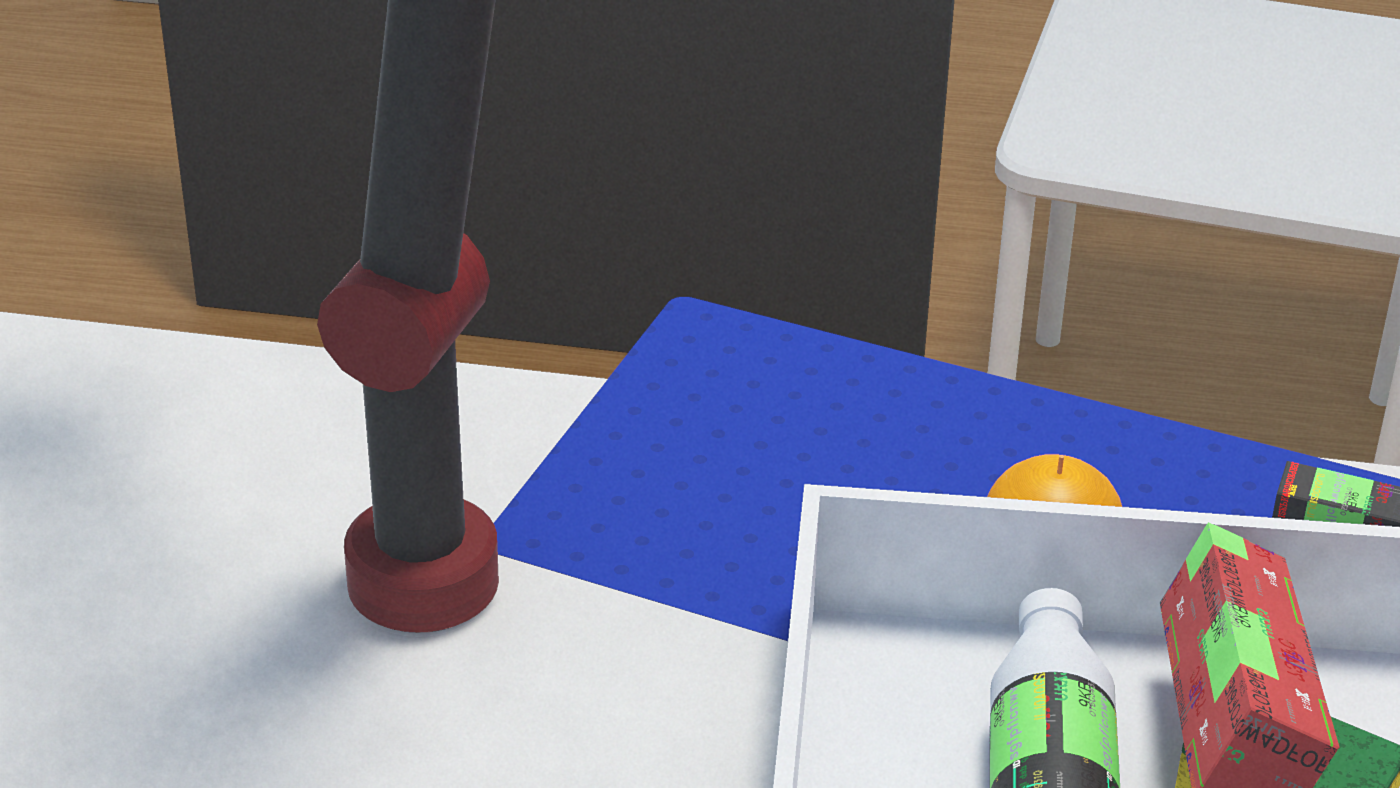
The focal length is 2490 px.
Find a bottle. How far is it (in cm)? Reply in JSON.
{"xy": [1053, 703], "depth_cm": 109.6}
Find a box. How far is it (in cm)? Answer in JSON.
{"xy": [1244, 669], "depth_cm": 102.6}
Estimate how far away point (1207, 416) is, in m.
2.770
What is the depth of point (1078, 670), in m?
1.116
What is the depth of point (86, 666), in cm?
119.4
